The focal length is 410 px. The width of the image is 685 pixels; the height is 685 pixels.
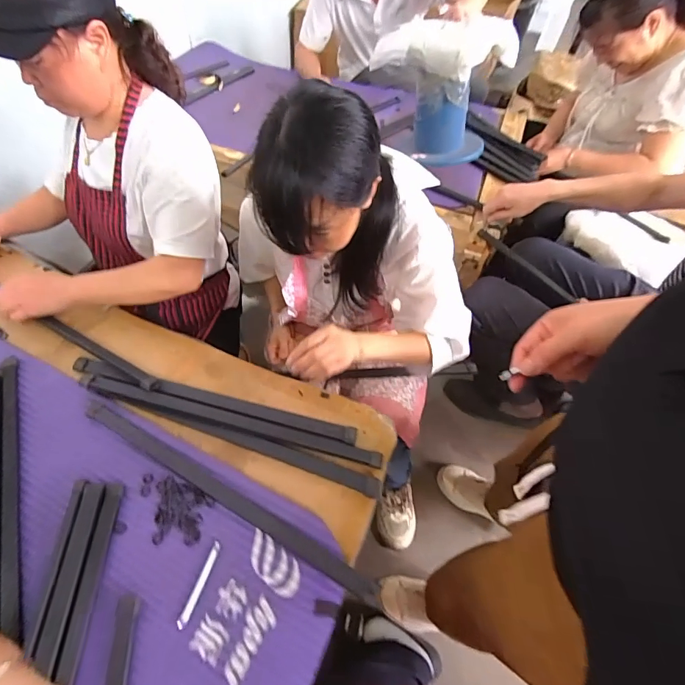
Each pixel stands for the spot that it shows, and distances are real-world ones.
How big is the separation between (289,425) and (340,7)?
153.1 cm

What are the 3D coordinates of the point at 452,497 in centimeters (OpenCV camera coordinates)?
(28.4, 41.3, 119.3)

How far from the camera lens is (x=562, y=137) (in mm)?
1461

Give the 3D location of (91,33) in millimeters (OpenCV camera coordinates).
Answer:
(-381, -468, 545)

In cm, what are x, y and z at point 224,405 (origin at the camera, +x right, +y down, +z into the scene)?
(-17.8, 9.2, 60.1)

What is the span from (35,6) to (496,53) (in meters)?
0.885

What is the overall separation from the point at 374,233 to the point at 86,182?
0.568 meters

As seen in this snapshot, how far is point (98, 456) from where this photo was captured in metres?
0.559

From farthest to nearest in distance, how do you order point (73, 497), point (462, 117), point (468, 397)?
point (468, 397) > point (462, 117) > point (73, 497)

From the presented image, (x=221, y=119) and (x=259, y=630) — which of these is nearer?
(x=259, y=630)

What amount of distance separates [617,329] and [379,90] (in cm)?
148.0

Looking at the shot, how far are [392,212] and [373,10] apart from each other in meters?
1.197

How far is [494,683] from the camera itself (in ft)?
3.049

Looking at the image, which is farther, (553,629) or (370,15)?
(370,15)

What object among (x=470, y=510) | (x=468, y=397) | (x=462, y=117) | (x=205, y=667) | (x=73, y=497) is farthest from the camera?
(x=468, y=397)

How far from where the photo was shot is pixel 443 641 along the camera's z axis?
3.264ft

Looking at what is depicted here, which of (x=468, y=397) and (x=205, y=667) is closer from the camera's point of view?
(x=205, y=667)

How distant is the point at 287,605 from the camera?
0.476 metres

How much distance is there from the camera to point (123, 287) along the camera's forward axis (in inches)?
25.77

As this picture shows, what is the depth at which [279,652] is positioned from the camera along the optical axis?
0.452m

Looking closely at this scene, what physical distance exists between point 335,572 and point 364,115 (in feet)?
1.734

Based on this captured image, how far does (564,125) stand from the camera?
143.4 centimetres

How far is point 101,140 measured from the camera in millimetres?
682
